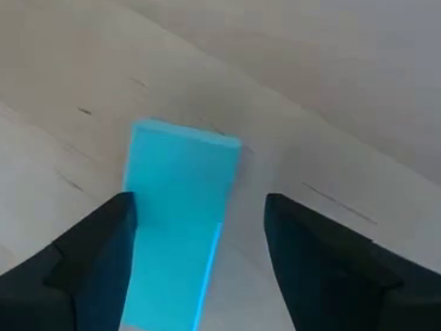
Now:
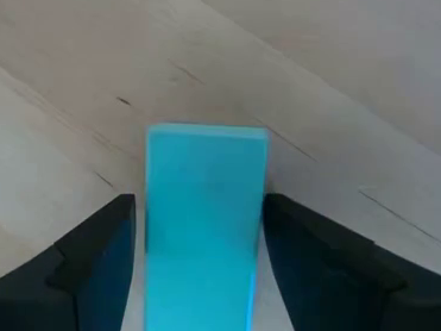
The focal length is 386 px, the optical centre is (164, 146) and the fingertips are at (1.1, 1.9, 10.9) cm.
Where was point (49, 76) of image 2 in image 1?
[22, 95]
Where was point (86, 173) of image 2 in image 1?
[58, 180]
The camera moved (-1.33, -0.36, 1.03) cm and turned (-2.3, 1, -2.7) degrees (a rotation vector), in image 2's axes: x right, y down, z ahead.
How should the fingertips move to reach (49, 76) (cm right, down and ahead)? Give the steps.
Match in image 1: (22, 95)
Lens distortion: small
Corrected for the turn = (22, 95) rotated by (2.3, -1, 2.7) degrees = (16, 72)
Shift in x = 16 - 49 = -33 px
Pixels from centre = 16 - 164 = -148 px
Depth = (focal length · move right - pixels from centre · move ahead) / shift = (386 · (-1.33) - (-148) · 1.03) / (-33) = (-513.38 - (-152.44)) / (-33) = -360.94 / (-33) = 10.9 cm
Right of the camera = (x - centre x) · depth / focal length = (49 - 164) · 10.9 / 386 = -3.2 cm
Down from the camera = (y - centre y) · depth / focal length = (76 - 146) · 10.9 / 386 = -2.0 cm
Offset = (right, down, depth) - fingertips = (-3.2, -2.0, 10.9) - (1.1, 1.9, 10.9) = (-4.3, -3.9, 0.0) cm
If I closed now, would that point be between the fingertips? no
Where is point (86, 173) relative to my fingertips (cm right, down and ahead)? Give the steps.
Match in image 1: (58, 180)
Lens distortion: small
Corrected for the turn = (58, 180) rotated by (2.3, -1, 2.7) degrees = (50, 159)
Shift in x = 50 - 86 = -36 px
Pixels from centre = 50 - 164 = -114 px
Depth = (focal length · move right - pixels from centre · move ahead) / shift = (386 · (-1.33) - (-114) · 1.03) / (-36) = (-513.38 - (-117.42)) / (-36) = -395.96 / (-36) = 11.0 cm
Right of the camera = (x - centre x) · depth / focal length = (86 - 164) · 11.0 / 386 = -2.2 cm
Down from the camera = (y - centre y) · depth / focal length = (173 - 146) · 11.0 / 386 = 0.8 cm
Offset = (right, down, depth) - fingertips = (-2.2, 0.8, 11.0) - (1.1, 1.9, 10.9) = (-3.3, -1.1, 0.1) cm
If I closed now, would that point be between the fingertips? maybe
